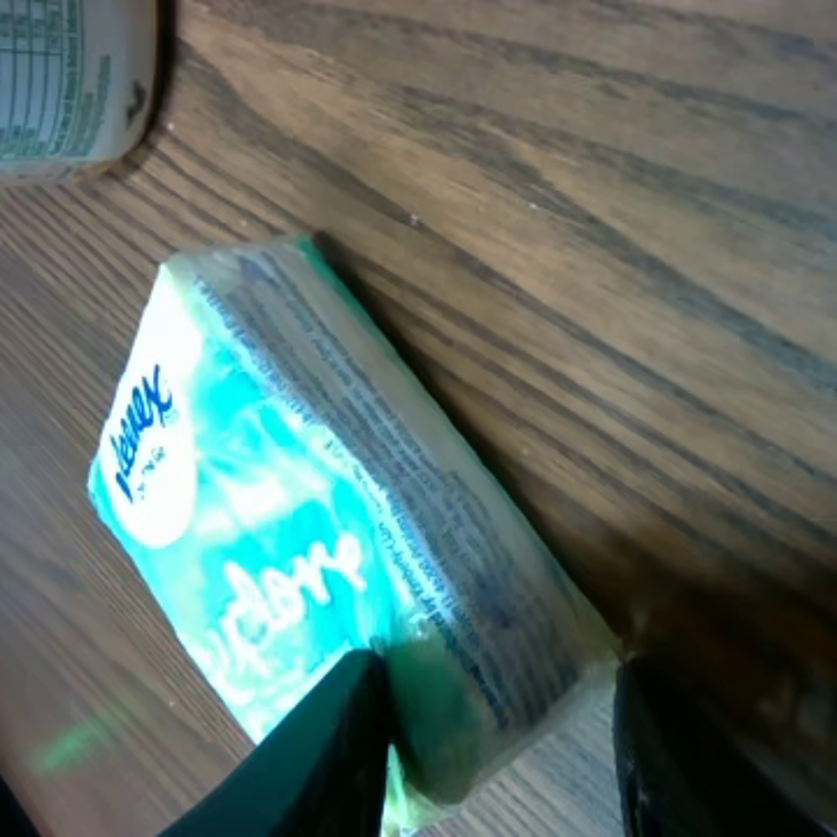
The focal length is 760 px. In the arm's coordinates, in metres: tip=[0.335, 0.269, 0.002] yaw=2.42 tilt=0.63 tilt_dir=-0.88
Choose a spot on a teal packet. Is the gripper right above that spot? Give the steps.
Teal packet: at (301, 503)
Spot straight below the gripper: (507, 692)
Gap right in the picture ≈ -0.022 m
Gap up in the picture ≈ 0.025 m
Picture right, in the arm's axes = (cos(yaw), sin(yaw)) = (cos(2.42), sin(2.42)) = (-0.751, 0.661)
Picture up, in the arm's axes = (-sin(yaw), cos(yaw)) = (-0.661, -0.751)
Move = gap right * picture right + gap up * picture up = -0.022 * (-0.751, 0.661) + 0.025 * (-0.661, -0.751) = (0.000, -0.033) m
New position = tip + move = (0.335, 0.269) + (0.000, -0.033) = (0.335, 0.236) m
Distance to move = sqrt(0.000^2 + (-0.033)^2) = 0.033 m
Lined up (within 0.02 m)? 0.033 >= 0.02, so no
